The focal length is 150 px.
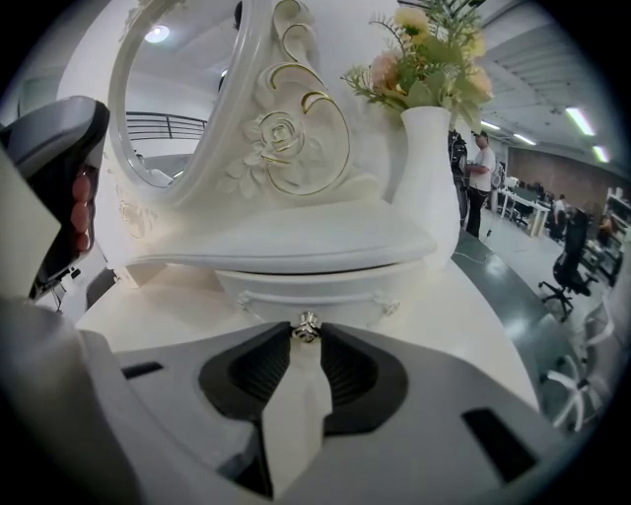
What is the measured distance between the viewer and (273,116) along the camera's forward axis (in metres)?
0.14

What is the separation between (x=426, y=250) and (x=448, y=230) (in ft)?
0.34

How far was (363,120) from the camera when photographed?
15.1 cm

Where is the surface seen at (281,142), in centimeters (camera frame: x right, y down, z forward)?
(-3.5, -12.8, 15.1)

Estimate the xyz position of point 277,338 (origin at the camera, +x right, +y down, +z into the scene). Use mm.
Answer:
(-22, 58, 89)

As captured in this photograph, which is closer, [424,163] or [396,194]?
[424,163]

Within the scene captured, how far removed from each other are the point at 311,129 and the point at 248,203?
5.60 inches

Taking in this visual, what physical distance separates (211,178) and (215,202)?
4.4cm

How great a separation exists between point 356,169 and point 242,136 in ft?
0.54

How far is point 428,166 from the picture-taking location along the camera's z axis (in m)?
0.13

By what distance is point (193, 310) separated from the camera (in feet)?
0.63

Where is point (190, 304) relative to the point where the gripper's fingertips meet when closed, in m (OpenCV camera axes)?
(-0.194, 0.036, 0.094)

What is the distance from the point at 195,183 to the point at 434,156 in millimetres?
339

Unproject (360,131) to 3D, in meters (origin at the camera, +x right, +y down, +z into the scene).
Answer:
(0.065, -0.158, 0.161)

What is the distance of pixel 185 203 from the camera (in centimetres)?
22.6

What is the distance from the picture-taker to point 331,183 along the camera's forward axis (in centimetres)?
18.8

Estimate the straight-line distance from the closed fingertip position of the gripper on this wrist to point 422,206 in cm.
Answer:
17.4

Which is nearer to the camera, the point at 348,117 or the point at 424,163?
the point at 424,163

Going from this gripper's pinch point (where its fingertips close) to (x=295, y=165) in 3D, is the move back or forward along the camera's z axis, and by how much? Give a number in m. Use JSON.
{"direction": "forward", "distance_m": 0.071}

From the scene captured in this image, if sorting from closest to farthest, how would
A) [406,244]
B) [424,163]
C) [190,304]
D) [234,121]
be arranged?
[406,244] < [424,163] < [234,121] < [190,304]

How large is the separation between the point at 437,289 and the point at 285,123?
27.7 cm

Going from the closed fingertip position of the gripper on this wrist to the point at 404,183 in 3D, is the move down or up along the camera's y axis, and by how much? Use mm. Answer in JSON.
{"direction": "up", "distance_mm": 134}

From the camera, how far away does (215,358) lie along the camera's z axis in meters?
0.05

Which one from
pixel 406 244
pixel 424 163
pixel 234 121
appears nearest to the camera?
pixel 406 244

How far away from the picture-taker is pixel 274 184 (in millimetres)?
197

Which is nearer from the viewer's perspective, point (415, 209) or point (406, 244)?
point (406, 244)

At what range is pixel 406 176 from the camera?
150 millimetres
